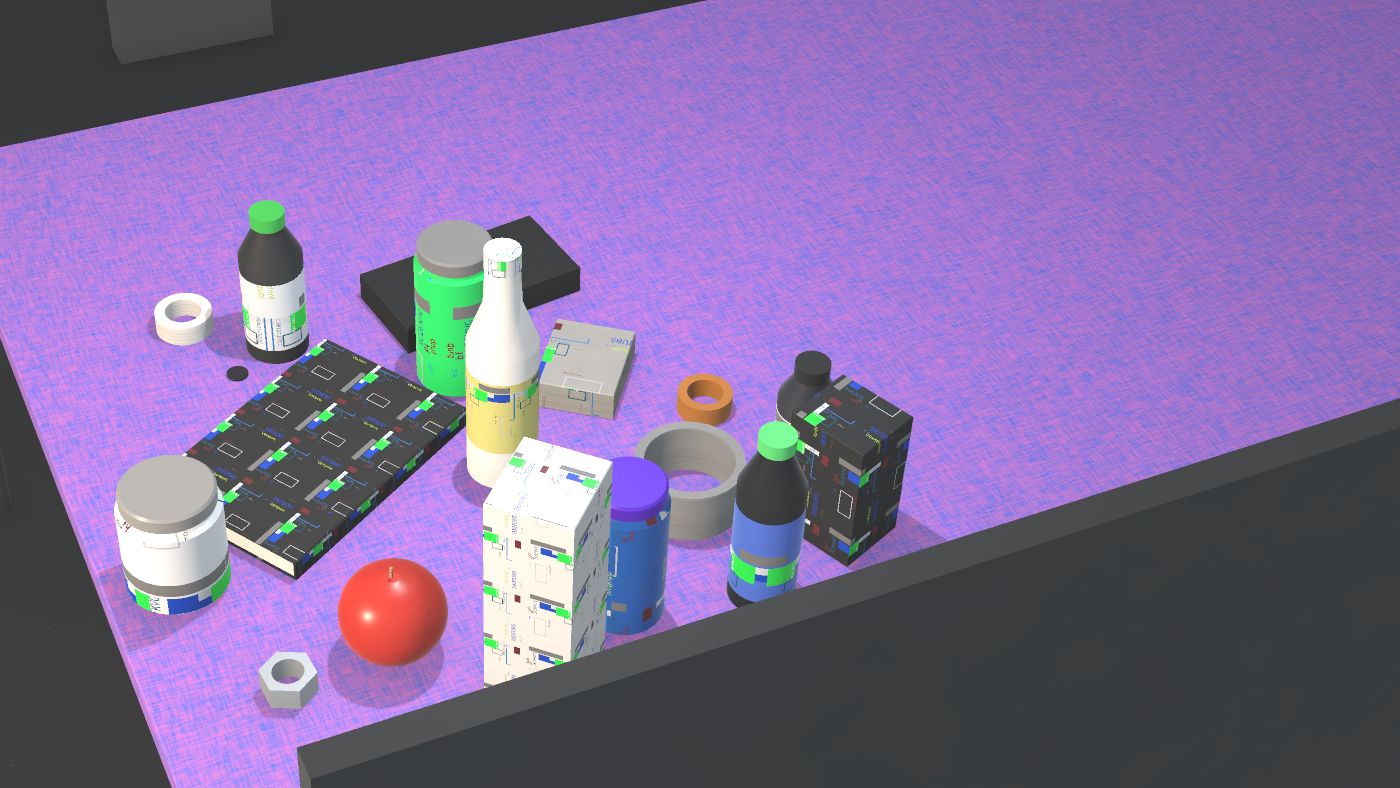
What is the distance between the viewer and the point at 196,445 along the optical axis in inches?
74.15

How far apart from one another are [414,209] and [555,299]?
19.0 centimetres

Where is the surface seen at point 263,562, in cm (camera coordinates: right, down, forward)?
(-35.0, 13.5, 181.5)

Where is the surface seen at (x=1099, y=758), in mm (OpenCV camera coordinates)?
(238, 217, 1346)

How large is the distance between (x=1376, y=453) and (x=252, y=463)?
3.160 ft

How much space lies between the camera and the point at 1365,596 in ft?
4.48

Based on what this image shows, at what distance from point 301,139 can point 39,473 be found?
787 mm

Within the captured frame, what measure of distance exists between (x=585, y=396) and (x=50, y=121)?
1.70m

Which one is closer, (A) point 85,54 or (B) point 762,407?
(B) point 762,407

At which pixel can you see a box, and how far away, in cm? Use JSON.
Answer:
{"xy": [545, 560], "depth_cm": 159.9}

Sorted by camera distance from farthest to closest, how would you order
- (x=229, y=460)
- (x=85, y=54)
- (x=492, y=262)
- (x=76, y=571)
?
(x=85, y=54)
(x=76, y=571)
(x=229, y=460)
(x=492, y=262)

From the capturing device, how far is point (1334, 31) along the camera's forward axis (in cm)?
251.0

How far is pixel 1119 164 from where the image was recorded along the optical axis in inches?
90.38

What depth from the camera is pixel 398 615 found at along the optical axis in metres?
1.69

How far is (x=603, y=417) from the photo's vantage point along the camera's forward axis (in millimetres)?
1965

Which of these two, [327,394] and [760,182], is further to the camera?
[760,182]

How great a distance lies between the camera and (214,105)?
2.28m

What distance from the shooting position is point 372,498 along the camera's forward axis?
185.7 centimetres
